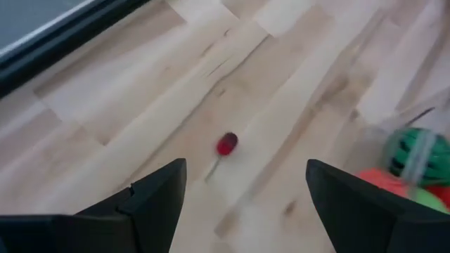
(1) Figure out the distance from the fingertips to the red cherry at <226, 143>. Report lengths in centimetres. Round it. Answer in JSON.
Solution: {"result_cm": 11}
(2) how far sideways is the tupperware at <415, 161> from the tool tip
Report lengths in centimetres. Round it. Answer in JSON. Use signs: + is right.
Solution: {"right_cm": 18}
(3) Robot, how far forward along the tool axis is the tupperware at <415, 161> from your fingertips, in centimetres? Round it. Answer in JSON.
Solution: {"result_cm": 11}
